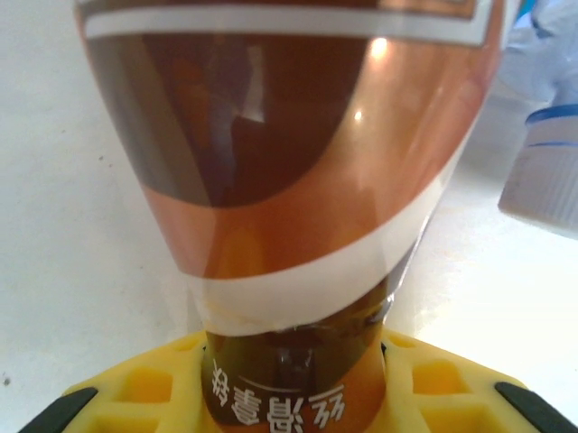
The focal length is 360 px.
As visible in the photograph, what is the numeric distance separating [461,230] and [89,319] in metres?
0.101

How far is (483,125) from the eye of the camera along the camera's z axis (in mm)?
85

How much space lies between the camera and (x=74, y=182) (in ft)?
0.296

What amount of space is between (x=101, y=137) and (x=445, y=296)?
97 mm

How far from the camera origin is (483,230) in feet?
0.290

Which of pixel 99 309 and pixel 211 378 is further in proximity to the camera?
pixel 99 309

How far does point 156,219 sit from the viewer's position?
8.5 centimetres

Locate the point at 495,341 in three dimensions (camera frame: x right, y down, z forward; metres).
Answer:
(0.054, 0.033, 0.093)

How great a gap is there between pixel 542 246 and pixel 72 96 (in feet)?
0.404

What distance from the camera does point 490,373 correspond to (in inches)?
2.57

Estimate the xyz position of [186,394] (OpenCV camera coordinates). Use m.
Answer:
(-0.018, 0.031, 0.061)

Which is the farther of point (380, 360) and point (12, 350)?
point (12, 350)

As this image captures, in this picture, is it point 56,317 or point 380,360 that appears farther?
point 56,317

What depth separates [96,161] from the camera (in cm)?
8.9

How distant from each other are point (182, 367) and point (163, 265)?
0.104ft

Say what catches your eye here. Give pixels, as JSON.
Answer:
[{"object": "brown amber bottle", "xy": [289, 162]}]

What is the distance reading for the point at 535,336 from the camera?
0.092 meters

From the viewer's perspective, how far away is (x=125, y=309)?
0.095 metres
